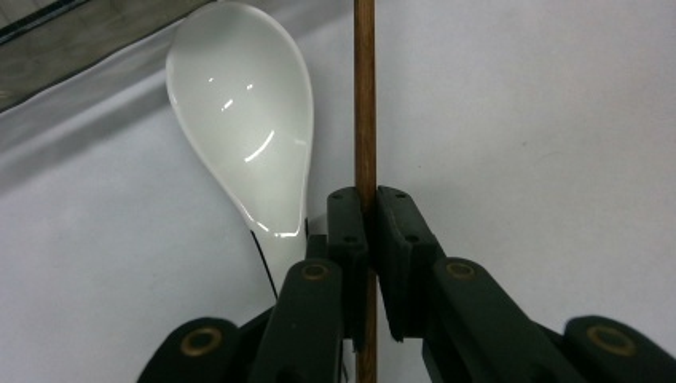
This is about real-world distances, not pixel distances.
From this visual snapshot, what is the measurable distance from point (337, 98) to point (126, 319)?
0.111 meters

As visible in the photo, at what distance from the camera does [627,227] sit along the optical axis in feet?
0.454

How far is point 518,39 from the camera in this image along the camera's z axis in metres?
0.129

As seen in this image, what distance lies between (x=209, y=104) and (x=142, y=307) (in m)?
0.077

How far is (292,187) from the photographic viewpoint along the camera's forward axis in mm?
119

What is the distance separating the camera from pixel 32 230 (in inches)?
4.71

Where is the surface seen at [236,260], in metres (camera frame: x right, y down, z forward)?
(-0.037, 0.025, 0.126)

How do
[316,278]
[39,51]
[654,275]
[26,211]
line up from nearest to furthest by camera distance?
1. [316,278]
2. [39,51]
3. [26,211]
4. [654,275]

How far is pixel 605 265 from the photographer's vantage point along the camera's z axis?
0.139 metres

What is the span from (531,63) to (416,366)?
0.122 metres

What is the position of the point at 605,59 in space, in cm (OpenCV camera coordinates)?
(10.4, -5.1, 13.3)

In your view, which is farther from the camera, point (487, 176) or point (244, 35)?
point (487, 176)

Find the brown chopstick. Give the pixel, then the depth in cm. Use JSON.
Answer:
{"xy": [364, 88], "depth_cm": 9.2}

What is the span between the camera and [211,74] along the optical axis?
0.104 meters

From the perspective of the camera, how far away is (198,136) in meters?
0.110

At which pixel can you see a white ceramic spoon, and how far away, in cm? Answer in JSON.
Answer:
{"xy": [243, 120], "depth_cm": 11.1}

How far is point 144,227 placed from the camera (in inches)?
4.84

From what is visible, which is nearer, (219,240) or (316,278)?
(316,278)

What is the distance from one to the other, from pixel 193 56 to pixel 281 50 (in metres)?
0.026
